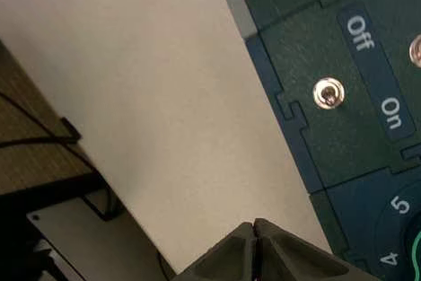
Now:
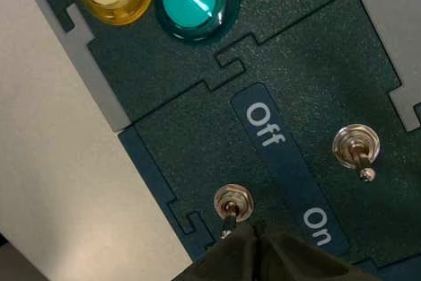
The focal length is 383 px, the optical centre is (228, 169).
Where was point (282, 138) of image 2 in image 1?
[372, 43]
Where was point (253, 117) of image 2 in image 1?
[352, 27]
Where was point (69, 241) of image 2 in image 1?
[152, 170]
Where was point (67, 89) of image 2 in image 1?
[176, 38]
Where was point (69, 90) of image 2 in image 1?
[178, 39]
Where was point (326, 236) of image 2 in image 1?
[397, 121]
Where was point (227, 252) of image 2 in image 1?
on the gripper
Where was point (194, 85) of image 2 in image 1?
[310, 4]
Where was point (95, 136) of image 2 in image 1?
[193, 78]
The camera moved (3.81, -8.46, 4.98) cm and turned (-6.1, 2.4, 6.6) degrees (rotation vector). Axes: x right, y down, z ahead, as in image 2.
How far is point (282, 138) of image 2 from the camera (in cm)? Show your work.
Same point in image 1: (372, 43)
Lens distortion: small
Without the rotation = (372, 43) rotated by (6.1, -2.4, -6.6) degrees = (342, -17)
Parallax in y = -17 - 138 = -155 px
Pixels from centre = -17 - 169 = -186 px
Depth = (focal length * move down - pixels from centre * move ahead) / parallax = (383 * (-8.46) - (-186) * 4.98) / (-155) = (-3240.18 - (-926.28)) / (-155) = -2313.9 / (-155) = 14.9 cm
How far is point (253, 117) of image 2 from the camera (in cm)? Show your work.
Same point in image 1: (352, 27)
Lens distortion: small
Without the rotation = (352, 27) rotated by (6.1, -2.4, -6.6) degrees = (320, -33)
Parallax in y = -33 - 117 = -150 px
Pixels from centre = -33 - 169 = -202 px
Depth = (focal length * move down - pixels from centre * move ahead) / parallax = (383 * (-8.46) - (-202) * 4.98) / (-150) = (-3240.18 - (-1005.96)) / (-150) = -2234.22 / (-150) = 14.9 cm
